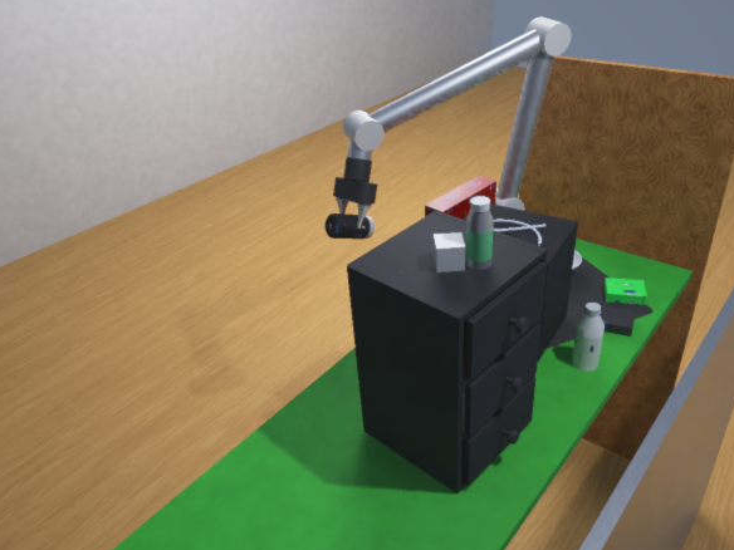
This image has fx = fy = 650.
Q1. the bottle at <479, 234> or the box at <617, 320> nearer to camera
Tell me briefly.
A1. Looks like the bottle.

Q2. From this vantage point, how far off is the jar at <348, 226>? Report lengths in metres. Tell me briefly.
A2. About 1.64 meters.

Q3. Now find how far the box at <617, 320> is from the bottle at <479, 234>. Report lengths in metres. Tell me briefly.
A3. approx 0.67 meters

